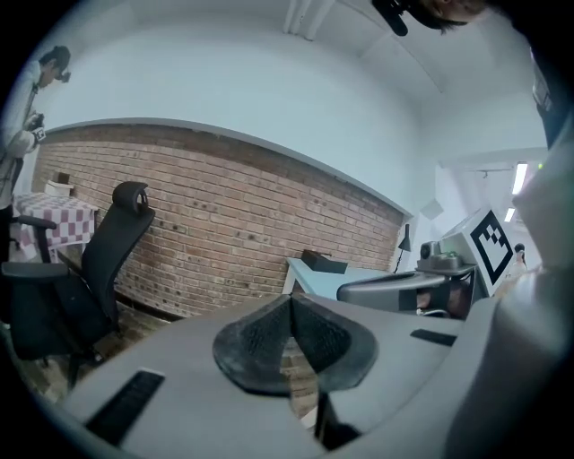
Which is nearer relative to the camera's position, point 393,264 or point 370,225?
point 370,225

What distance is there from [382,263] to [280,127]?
5.078 feet

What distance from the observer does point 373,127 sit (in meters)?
0.892

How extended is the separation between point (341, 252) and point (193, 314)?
1.279 meters

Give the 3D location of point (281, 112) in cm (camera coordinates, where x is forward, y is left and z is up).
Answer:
(69.2, 4.6, 71.6)

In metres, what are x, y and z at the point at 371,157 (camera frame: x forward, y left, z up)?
(0.913, -0.663, 0.562)

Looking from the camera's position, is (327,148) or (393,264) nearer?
(327,148)

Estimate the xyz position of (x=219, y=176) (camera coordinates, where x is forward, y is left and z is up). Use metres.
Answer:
(0.769, 0.435, 0.324)

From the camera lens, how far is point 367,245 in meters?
1.161

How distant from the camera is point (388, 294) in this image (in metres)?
0.099

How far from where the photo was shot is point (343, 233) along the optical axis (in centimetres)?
106.7

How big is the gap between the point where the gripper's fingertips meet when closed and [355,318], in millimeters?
58

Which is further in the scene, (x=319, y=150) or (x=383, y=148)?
(x=383, y=148)

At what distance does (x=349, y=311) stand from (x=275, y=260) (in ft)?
2.927

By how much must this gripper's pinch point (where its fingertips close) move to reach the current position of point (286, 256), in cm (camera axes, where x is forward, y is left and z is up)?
(84.2, 2.3, -15.5)

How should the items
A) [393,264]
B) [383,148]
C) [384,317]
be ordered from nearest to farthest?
1. [384,317]
2. [383,148]
3. [393,264]

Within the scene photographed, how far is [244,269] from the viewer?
2.884ft

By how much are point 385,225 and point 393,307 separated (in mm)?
1429

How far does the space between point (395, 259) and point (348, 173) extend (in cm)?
114.1

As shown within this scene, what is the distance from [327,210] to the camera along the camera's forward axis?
100.2 centimetres

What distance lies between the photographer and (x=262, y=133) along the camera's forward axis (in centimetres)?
68.3

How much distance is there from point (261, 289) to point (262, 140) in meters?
0.984

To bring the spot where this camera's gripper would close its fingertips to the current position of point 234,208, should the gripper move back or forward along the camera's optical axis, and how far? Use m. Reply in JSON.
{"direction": "forward", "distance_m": 0.710}

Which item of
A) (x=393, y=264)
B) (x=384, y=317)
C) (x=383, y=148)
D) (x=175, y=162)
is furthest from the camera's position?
(x=393, y=264)

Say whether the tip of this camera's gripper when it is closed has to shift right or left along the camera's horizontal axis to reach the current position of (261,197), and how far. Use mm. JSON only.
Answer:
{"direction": "left", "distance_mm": 184}

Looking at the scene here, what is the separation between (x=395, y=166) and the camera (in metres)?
1.005

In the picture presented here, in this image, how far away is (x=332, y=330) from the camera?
6.4cm
